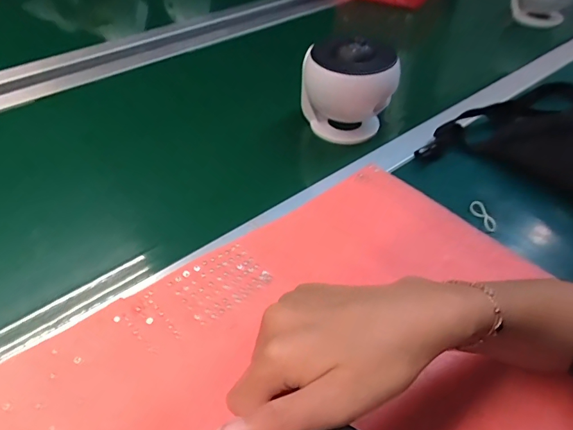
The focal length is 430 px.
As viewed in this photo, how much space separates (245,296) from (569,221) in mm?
362

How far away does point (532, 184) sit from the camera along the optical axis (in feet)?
1.571

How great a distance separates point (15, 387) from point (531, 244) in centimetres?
51.0

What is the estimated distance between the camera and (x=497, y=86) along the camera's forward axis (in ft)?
2.135

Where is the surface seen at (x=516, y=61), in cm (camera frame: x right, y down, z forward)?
(56.2, -37.3, 103.8)

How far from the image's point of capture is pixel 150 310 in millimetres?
369

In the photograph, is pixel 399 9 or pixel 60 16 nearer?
pixel 399 9

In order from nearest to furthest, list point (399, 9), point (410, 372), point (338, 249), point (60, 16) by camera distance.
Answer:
point (410, 372)
point (338, 249)
point (399, 9)
point (60, 16)

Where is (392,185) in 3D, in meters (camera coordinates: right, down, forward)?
(0.118, -0.033, 0.475)

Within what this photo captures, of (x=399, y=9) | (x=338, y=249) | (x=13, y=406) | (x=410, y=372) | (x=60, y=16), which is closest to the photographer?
(x=410, y=372)

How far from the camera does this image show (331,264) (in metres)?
0.418

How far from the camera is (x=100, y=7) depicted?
3.532 ft

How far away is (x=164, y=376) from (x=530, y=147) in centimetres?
44.4

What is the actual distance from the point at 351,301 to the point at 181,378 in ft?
0.570

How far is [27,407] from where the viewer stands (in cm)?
31.0

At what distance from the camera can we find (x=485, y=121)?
1.836ft

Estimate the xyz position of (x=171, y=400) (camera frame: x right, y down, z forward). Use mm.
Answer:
(-86, 138, 317)

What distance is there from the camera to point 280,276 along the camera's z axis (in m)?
0.399

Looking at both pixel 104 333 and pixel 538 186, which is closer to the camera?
pixel 104 333

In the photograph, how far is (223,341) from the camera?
35.0cm

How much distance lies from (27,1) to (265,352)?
4.138 feet

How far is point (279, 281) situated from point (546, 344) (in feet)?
0.702
